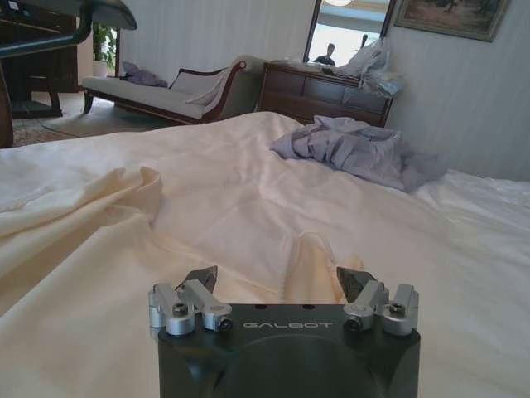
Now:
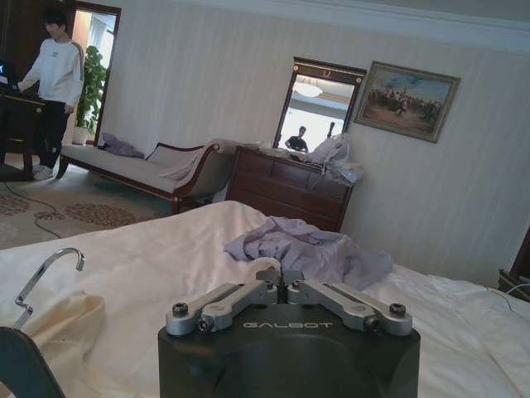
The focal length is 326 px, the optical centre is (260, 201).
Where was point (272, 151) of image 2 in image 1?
[302, 66]
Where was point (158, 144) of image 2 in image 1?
[180, 70]
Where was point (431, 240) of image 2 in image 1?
[477, 155]
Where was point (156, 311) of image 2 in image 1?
[213, 193]
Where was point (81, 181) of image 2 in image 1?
[108, 114]
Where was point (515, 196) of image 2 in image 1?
out of view
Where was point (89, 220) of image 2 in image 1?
hidden
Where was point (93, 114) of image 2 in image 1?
[110, 45]
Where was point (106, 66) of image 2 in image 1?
out of view
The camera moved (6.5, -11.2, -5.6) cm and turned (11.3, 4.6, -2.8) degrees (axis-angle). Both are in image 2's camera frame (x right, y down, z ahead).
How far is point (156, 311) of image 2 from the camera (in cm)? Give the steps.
Same point in image 1: (213, 193)
Lens distortion: small
Corrected for the turn = (213, 193) rotated by (-11.3, -4.6, 2.8) degrees = (184, 255)
Disparity in y = 255 - 311 = -56 px
Pixels from centre = 255 - 201 = 54 px
Depth = (focal length · move down - pixels from centre · move ahead) / disparity = (326 · (-11.2) - 54 · (-5.6)) / (-56) = (-3651.2 - (-302.4)) / (-56) = -3348.8 / (-56) = 59.8 cm
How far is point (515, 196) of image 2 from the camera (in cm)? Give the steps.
Same point in image 1: out of view, so can't triangulate
Depth ≈ 287.5 cm
